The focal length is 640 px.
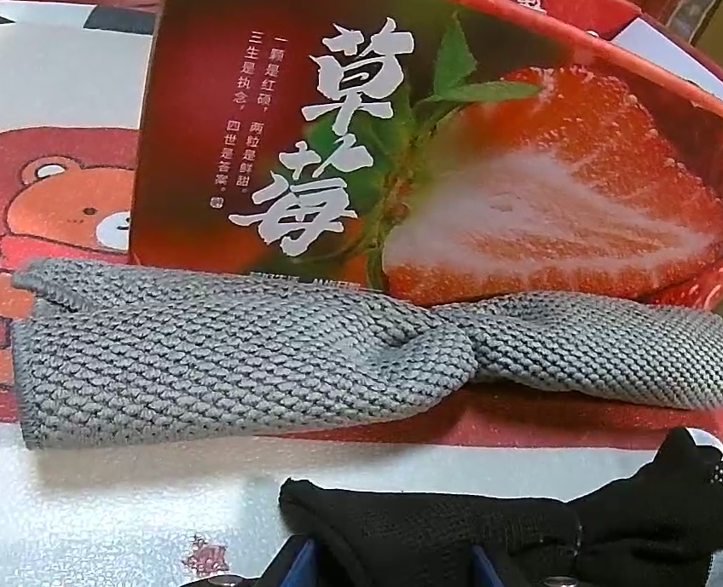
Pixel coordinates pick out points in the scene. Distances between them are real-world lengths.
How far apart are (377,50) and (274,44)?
28 mm

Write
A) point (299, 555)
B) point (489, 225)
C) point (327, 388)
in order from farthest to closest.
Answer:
1. point (489, 225)
2. point (327, 388)
3. point (299, 555)

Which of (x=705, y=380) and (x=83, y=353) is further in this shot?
(x=705, y=380)

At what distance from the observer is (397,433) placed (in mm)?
199

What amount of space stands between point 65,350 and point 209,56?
0.086m

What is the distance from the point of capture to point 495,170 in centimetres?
20.3

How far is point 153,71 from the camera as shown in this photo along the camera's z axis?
16.2cm

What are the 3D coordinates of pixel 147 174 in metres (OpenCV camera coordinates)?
(-0.065, -0.038, 0.184)

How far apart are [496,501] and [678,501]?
0.216 feet

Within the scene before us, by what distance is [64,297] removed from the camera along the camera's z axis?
0.160 metres

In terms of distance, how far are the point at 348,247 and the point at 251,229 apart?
3.4cm

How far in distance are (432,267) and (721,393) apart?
0.129 meters

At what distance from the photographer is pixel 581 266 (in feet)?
0.784

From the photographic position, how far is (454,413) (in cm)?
21.3

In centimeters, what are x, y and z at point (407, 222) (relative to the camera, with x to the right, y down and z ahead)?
(1.5, -2.4, 21.2)

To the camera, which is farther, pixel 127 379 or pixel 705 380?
pixel 705 380

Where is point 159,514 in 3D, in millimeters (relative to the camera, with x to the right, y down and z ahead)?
(-55, 57, 155)

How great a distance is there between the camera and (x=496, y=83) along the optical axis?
181 millimetres

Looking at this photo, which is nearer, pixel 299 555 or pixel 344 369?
pixel 299 555

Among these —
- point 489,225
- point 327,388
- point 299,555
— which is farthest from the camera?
point 489,225

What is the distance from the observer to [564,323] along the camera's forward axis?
0.703ft

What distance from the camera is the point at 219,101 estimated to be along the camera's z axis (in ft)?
0.566

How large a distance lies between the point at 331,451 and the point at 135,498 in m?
0.061
